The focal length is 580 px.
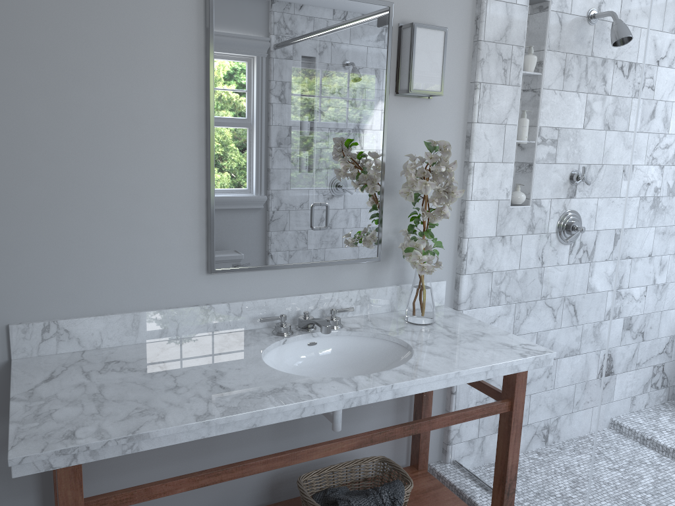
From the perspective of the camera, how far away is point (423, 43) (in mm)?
2178

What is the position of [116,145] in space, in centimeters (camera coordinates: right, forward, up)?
(-69, 183, 34)

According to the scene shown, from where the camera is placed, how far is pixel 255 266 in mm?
2092

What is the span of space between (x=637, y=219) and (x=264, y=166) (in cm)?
384

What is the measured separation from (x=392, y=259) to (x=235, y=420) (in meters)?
1.11

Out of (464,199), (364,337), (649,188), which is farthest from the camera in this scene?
(649,188)

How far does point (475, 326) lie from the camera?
2.27 m

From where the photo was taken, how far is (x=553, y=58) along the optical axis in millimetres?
5444

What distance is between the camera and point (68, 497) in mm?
1357

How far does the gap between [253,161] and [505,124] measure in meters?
3.99

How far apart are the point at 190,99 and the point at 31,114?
47 centimetres

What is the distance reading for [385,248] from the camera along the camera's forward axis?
238 centimetres

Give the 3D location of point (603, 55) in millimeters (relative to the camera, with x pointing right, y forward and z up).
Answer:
(2409, 5295, 1788)

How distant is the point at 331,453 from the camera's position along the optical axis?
171 cm

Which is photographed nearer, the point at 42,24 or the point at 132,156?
the point at 42,24

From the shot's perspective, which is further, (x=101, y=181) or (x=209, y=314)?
(x=209, y=314)

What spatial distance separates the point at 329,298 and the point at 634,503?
2706mm

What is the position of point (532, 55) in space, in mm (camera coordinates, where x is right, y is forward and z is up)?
(1858, 5558, 1883)

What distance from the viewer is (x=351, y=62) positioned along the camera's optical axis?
212 cm

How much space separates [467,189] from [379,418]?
41.5 inches

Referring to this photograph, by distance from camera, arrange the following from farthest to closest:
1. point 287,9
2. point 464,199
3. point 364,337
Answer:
point 464,199
point 364,337
point 287,9

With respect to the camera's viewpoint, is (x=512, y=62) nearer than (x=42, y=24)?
No

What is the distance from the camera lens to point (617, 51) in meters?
5.27
